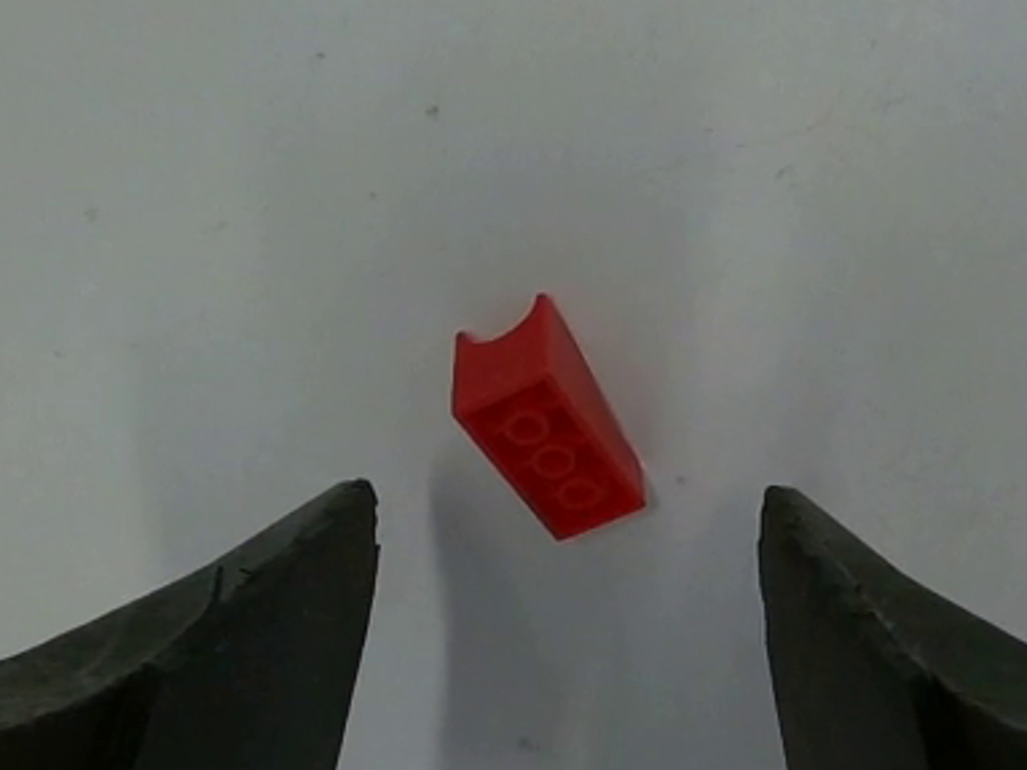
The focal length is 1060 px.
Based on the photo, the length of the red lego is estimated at 3 centimeters.
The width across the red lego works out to 2 centimeters.
